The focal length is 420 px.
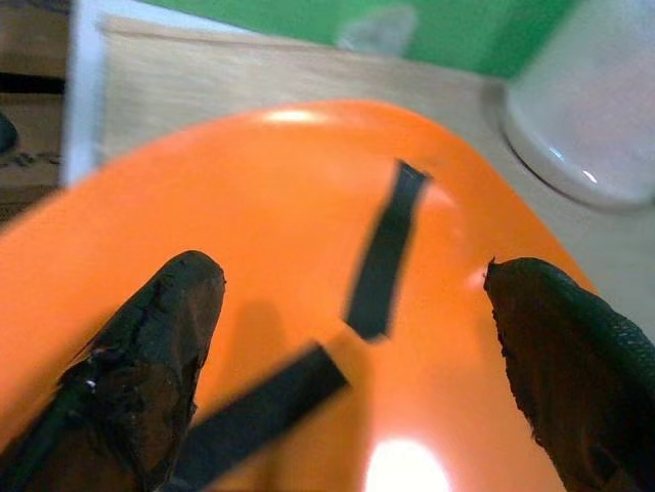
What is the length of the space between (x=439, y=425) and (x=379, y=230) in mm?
78

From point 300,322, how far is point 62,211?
8.0 cm

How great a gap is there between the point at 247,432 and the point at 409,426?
5.2 cm

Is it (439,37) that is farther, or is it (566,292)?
(439,37)

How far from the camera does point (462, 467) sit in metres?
0.129

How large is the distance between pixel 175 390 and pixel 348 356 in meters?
0.079

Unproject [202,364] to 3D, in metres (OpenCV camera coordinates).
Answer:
(-0.026, 0.026, 0.086)

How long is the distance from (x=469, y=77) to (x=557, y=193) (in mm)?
98

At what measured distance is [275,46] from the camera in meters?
0.241

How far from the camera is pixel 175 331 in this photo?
0.071 m

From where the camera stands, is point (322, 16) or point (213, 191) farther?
point (322, 16)

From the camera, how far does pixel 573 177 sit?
0.234 meters

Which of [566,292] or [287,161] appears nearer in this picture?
[566,292]

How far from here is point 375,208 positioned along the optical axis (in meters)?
0.182

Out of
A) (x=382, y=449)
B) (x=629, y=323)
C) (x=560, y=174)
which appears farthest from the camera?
(x=560, y=174)

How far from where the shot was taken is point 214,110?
19.7 cm

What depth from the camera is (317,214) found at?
171mm

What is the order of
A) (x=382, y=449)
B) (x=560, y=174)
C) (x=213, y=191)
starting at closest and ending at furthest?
(x=382, y=449), (x=213, y=191), (x=560, y=174)

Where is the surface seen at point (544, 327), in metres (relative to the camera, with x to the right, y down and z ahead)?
(0.041, 0.016, 0.078)

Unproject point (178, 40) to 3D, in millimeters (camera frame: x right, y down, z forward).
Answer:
(-80, -106, 219)

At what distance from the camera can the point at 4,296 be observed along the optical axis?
4.20 inches

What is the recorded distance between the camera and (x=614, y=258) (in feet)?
0.735

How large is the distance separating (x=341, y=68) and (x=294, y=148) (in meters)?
0.092
